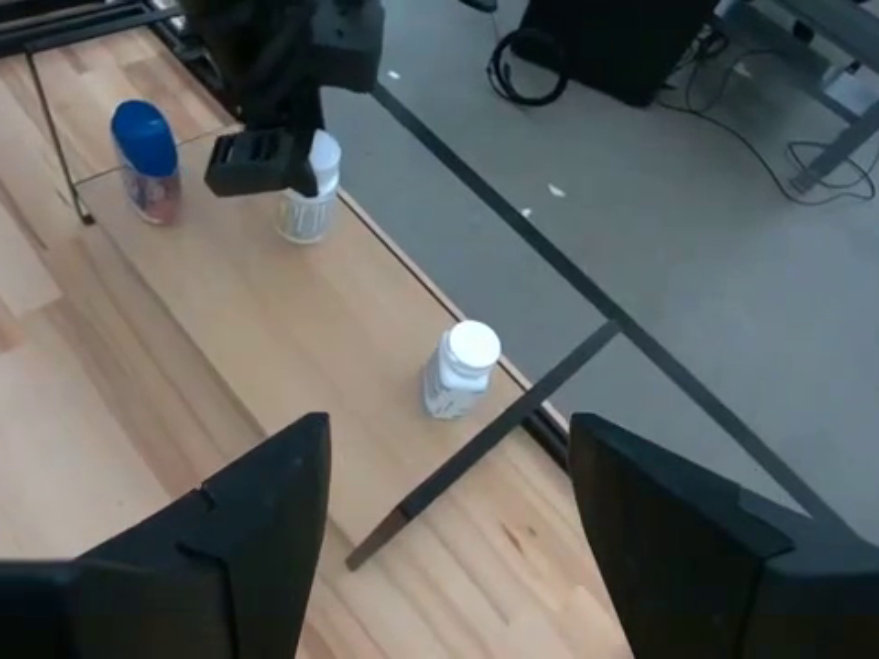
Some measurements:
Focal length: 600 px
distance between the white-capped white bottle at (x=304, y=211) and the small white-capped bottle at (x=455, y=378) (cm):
18.5
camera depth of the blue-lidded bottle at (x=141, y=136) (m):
0.448
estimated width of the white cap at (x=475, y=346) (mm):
36
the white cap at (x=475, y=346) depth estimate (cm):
42.5
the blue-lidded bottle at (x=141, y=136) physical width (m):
0.042
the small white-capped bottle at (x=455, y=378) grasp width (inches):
1.8
